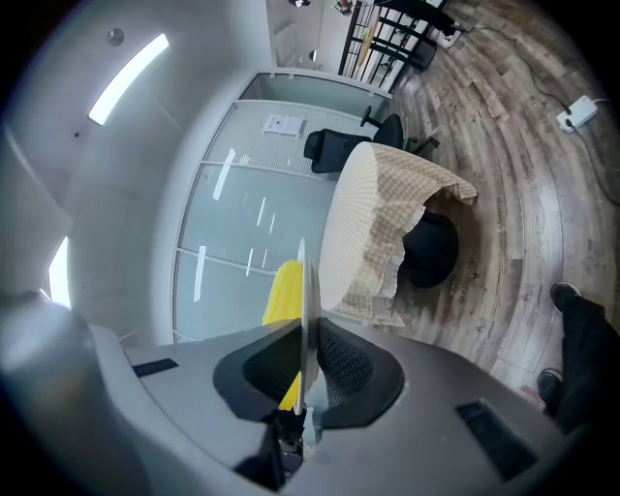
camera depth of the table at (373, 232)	43.1 cm.
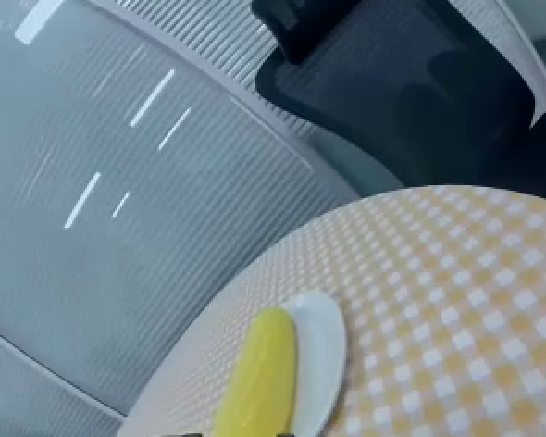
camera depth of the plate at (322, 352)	22.4 cm.
